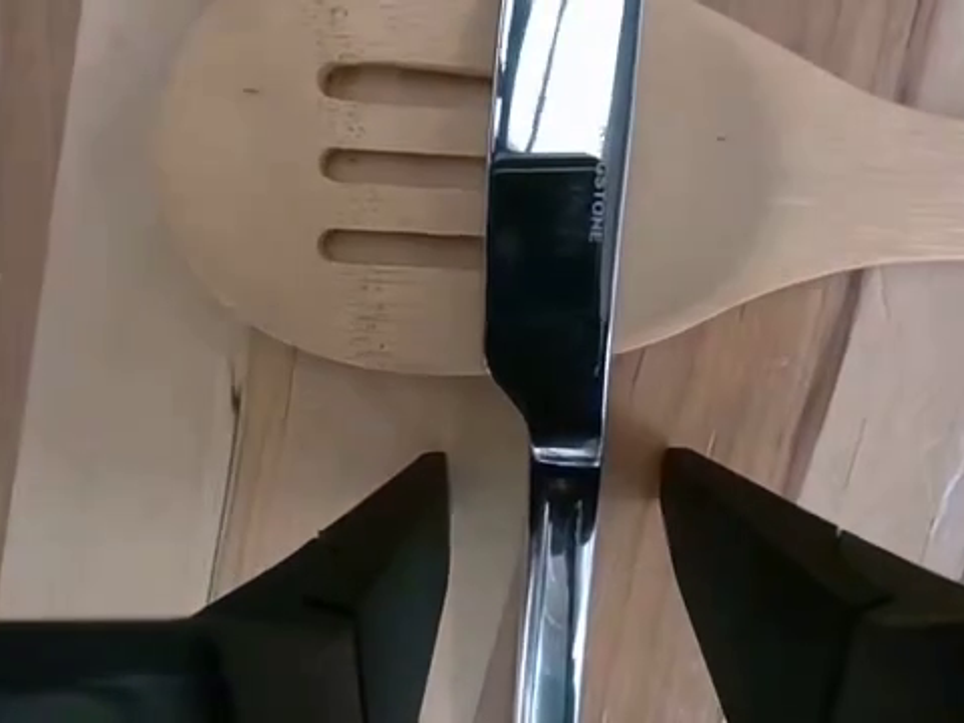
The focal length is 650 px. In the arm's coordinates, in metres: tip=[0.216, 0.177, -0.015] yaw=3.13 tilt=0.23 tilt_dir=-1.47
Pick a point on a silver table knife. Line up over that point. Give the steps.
Silver table knife: at (551, 302)
Where the gripper would land: (568, 472)
Gap right in the image ~ -0.004 m
Gap up in the image ~ 0.029 m
Image right, in the arm's axes = (cos(yaw), sin(yaw)) = (cos(3.13), sin(3.13)) = (-1.000, 0.012)
Image up, in the arm's axes = (-sin(yaw), cos(yaw)) = (-0.012, -1.000)
Move = gap right * image right + gap up * image up = -0.004 * (-1.000, 0.012) + 0.029 * (-0.012, -1.000) = (0.004, -0.029) m
Goal = tip + move = (0.216, 0.177) + (0.004, -0.029) = (0.220, 0.148) m
Distance to move = sqrt(0.004**2 + (-0.029)**2) = 0.029 m
Lined up before moving (within 0.02 m)? 0.029 >= 0.02, so no
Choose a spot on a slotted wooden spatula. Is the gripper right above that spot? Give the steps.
Slotted wooden spatula: at (732, 181)
Where the gripper would land: (568, 472)
Gap right in the image ~ 0.020 m
Gap up in the image ~ 0.045 m
Image right, in the arm's axes = (cos(yaw), sin(yaw)) = (cos(3.13), sin(3.13)) = (-1.000, 0.012)
Image up, in the arm's axes = (-sin(yaw), cos(yaw)) = (-0.012, -1.000)
Move = gap right * image right + gap up * image up = 0.020 * (-1.000, 0.012) + 0.045 * (-0.012, -1.000) = (-0.021, -0.045) m
Goal = tip + move = (0.216, 0.177) + (-0.021, -0.045) = (0.195, 0.132) m
Distance to move = sqrt((-0.021)**2 + (-0.045)**2) = 0.050 m
Lined up (within 0.02 m)? 0.050 >= 0.02, so no
